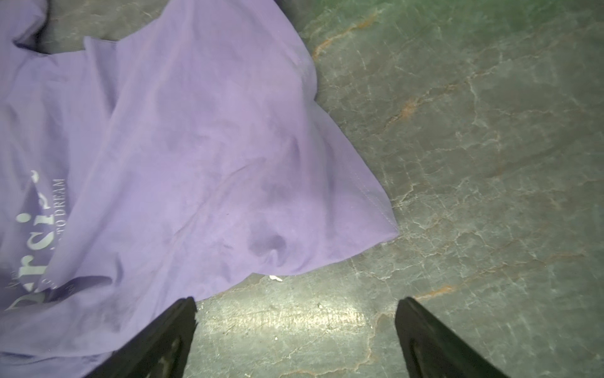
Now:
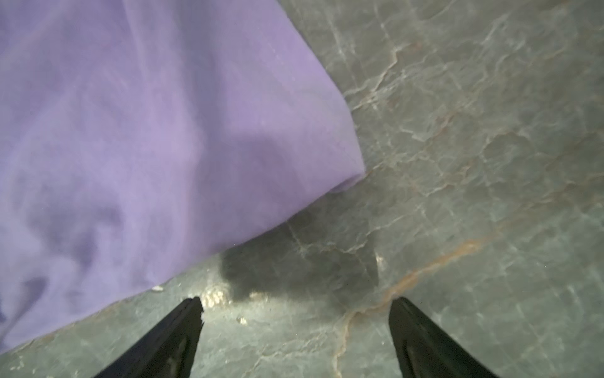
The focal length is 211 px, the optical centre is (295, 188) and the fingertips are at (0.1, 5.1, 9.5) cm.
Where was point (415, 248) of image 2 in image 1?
[417, 283]
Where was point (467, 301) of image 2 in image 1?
[446, 320]
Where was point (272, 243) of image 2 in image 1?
[342, 267]
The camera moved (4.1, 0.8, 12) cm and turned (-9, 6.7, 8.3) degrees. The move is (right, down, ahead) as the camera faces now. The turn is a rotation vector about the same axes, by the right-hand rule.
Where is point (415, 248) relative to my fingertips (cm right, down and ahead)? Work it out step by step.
In image 1: (417, 283)
Lens distortion: small
Corrected for the turn = (417, 283) rotated by (9, -6.7, -8.3) degrees = (390, 227)
Shift in x = 390 - 415 = -25 px
Pixels from centre = 390 - 295 = 95 px
Depth = (focal length * move right - pixels from centre * move ahead) / shift = (211 * 4.1 - 95 * 12) / (-25) = (865.1 - 1140) / (-25) = -274.9 / (-25) = 11.0 cm
Right of the camera ~ 6.2 cm
Down from the camera ~ 2.9 cm
From the fingertips = (right, down, depth) - fingertips = (6.2, 2.9, 11.0) - (0.1, 5.1, 9.5) = (6.1, -2.2, 1.5) cm
Would the fingertips close on that exact spot? no
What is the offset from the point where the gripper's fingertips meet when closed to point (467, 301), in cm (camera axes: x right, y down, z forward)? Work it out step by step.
In image 1: (446, 320)
Lens distortion: small
Corrected for the turn = (446, 320) rotated by (9, -6.7, -8.3) degrees = (415, 253)
Shift in x = 415 - 467 = -52 px
Pixels from centre = 415 - 295 = 120 px
Depth = (focal length * move right - pixels from centre * move ahead) / shift = (211 * 4.1 - 120 * 12) / (-52) = (865.1 - 1440) / (-52) = -574.9 / (-52) = 11.1 cm
Right of the camera ~ 9.1 cm
Down from the camera ~ 5.5 cm
From the fingertips = (right, down, depth) - fingertips = (9.1, 5.5, 11.1) - (0.1, 5.1, 9.5) = (9.0, 0.4, 1.6) cm
Would the fingertips close on that exact spot? no
